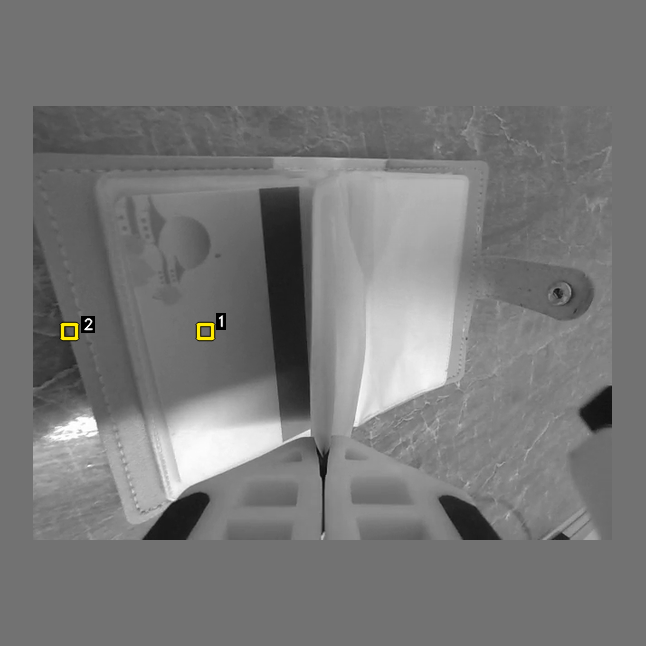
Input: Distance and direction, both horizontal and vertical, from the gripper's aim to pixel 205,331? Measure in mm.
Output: Left 34 mm; up 26 mm.
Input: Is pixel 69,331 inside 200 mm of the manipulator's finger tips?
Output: Yes.
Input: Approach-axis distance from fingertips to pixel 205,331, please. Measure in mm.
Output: Roughly 20 mm.
